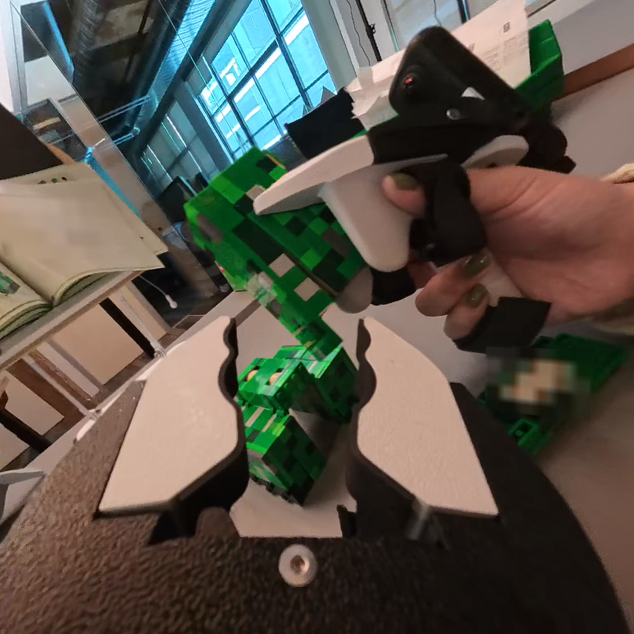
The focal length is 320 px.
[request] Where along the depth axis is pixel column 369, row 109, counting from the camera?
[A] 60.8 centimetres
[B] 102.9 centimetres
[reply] [A]
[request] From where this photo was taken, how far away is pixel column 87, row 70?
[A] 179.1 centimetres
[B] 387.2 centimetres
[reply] [B]
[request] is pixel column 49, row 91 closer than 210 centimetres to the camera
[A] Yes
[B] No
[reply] [B]
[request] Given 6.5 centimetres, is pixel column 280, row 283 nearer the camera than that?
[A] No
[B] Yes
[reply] [A]
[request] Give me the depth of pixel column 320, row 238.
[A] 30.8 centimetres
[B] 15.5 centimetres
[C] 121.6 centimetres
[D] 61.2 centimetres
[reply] [B]
